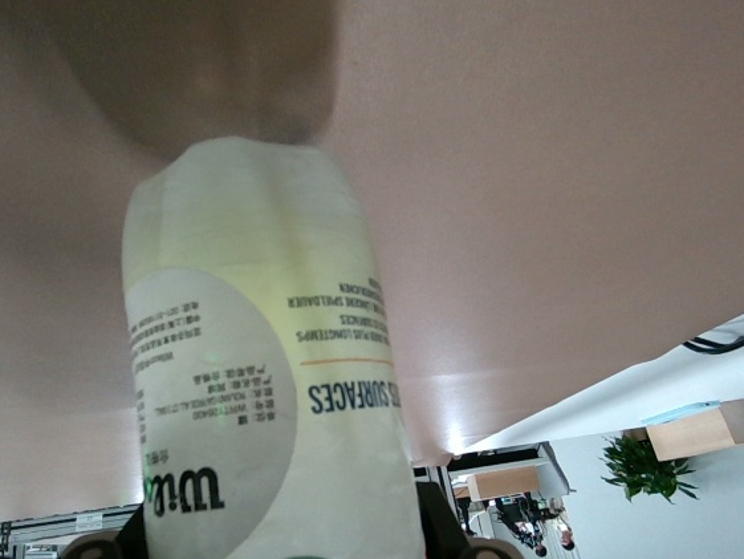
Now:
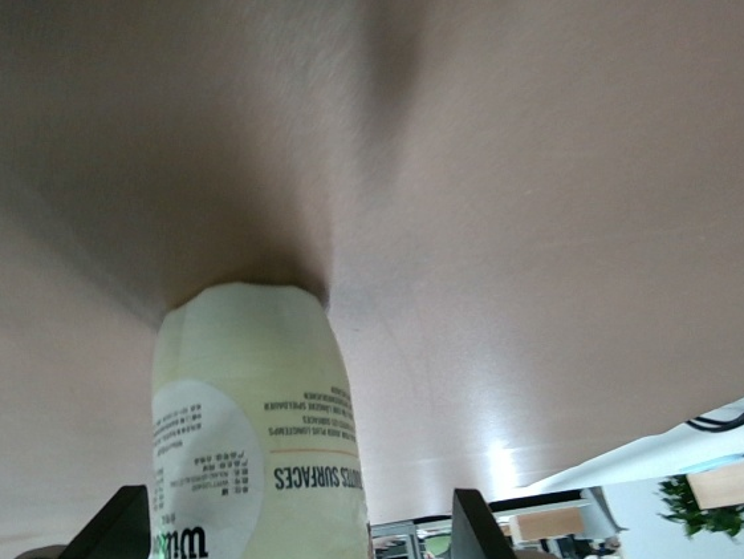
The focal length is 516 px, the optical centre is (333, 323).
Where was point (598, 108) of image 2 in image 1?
out of view
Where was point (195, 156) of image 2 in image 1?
out of view
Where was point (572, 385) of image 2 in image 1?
[595, 257]
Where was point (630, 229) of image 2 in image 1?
out of view
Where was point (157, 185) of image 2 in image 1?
out of view
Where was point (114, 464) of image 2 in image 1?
[12, 351]
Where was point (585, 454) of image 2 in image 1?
[567, 387]
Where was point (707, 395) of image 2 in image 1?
[723, 298]
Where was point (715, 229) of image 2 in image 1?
out of view
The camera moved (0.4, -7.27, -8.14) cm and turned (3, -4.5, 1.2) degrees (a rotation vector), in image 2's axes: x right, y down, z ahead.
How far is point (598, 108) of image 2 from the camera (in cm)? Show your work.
Same point in image 1: out of view, so can't triangulate
Estimated depth ≈ 13.6 cm
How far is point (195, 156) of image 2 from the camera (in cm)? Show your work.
Same point in image 1: out of view, so can't triangulate
Estimated depth ≈ 13.3 cm
